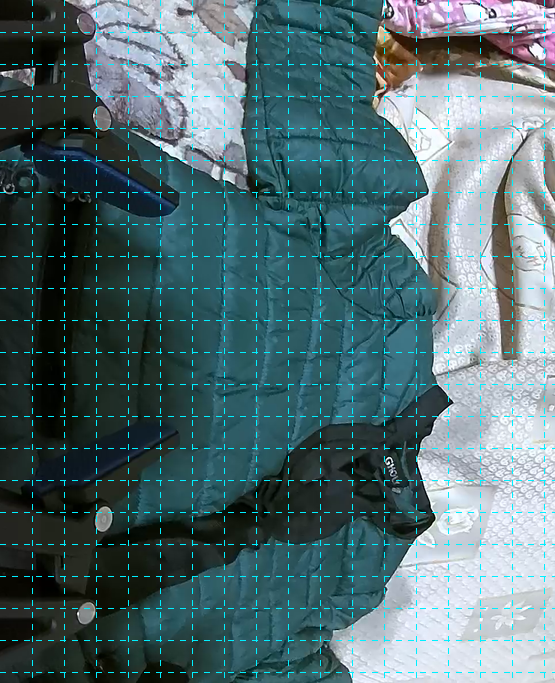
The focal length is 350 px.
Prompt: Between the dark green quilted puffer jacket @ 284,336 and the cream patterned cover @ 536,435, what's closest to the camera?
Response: Of the dark green quilted puffer jacket @ 284,336 and the cream patterned cover @ 536,435, the lower depth value goes to the dark green quilted puffer jacket.

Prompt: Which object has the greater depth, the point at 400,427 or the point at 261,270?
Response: Of the point at 400,427 and the point at 261,270, the more remote from the camera is the point at 400,427.

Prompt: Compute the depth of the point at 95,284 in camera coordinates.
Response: In this image, the depth of the point at 95,284 is roughly 14.2 cm.

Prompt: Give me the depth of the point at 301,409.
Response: The point at 301,409 appears at a camera distance of 28.7 cm.

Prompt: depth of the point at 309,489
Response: The distance between the lens and the point at 309,489 is 30.1 cm.

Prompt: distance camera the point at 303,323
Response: The range from the camera to the point at 303,323 is 26.8 cm.

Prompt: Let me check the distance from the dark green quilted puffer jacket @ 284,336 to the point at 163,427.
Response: In the real scene, the dark green quilted puffer jacket @ 284,336 and the point at 163,427 are separated by 15.4 cm, point to point.

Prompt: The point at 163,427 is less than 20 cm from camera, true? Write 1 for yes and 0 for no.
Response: 1

